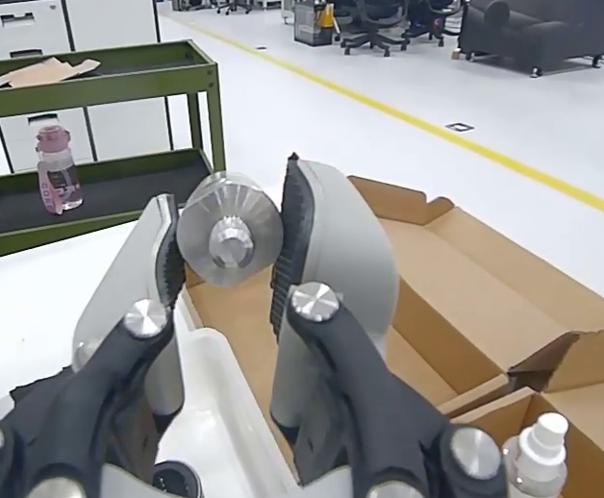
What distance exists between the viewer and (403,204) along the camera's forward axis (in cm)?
70.0

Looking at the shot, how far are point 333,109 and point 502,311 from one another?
257.6cm

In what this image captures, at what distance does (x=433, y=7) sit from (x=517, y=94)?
67.90 inches

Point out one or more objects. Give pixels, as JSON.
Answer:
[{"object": "green cart", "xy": [31, 133]}]

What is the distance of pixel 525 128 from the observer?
2642 mm

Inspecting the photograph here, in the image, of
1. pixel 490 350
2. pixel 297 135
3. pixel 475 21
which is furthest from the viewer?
pixel 475 21

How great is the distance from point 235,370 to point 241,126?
249.7 centimetres

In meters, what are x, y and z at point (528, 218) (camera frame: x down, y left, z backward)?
(-0.122, -0.888, -1.905)

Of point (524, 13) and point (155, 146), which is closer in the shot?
point (155, 146)

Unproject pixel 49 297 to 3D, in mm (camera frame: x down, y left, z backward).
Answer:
(67, 341, -588)

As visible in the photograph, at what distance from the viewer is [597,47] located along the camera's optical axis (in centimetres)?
352.7

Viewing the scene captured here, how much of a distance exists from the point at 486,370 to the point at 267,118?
2574mm

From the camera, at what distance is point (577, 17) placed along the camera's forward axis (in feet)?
10.788

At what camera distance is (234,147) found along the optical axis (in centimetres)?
245.6

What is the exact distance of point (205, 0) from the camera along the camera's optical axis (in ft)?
19.105

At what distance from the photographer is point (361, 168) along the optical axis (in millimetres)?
2255

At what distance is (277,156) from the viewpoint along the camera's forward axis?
2370 millimetres

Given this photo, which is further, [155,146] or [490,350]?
[155,146]
